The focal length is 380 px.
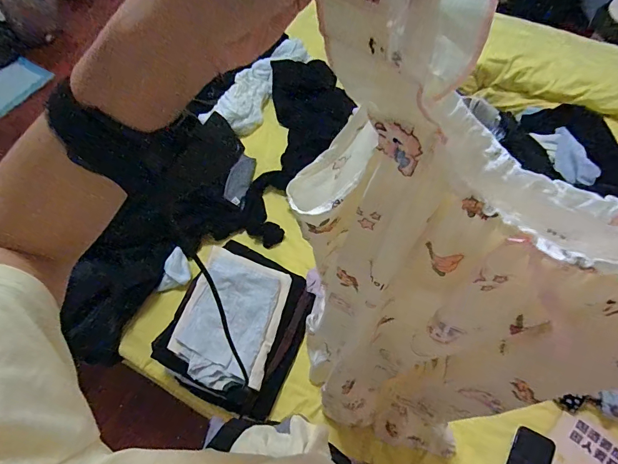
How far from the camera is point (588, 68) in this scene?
104.3 centimetres

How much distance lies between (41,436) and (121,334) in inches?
34.10

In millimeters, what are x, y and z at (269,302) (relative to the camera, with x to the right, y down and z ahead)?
(-96, 170, 897)

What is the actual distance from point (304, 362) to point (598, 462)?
2.174 feet

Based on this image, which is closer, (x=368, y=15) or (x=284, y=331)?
(x=368, y=15)

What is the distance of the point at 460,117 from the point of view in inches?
9.58

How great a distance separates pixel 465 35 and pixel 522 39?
4.074 feet

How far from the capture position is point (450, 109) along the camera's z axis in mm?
241

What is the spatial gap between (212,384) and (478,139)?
0.755 m

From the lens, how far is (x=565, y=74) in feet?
3.433

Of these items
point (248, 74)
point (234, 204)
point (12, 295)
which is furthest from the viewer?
point (248, 74)

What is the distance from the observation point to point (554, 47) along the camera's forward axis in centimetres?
111.5

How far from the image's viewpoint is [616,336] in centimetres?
24.4

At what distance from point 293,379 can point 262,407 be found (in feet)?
0.309

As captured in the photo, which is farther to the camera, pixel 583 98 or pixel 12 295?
pixel 583 98

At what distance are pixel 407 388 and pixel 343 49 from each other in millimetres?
704

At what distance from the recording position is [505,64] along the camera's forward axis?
106.5 cm

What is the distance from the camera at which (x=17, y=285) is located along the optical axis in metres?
0.222

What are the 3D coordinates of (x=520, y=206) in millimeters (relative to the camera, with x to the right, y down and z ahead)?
(145, -17, 263)

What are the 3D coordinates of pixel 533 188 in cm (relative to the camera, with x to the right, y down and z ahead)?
(14.7, -2.8, 25.1)

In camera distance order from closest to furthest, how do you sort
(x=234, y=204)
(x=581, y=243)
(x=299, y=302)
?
(x=581, y=243)
(x=299, y=302)
(x=234, y=204)

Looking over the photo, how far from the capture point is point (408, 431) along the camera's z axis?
2.636 feet
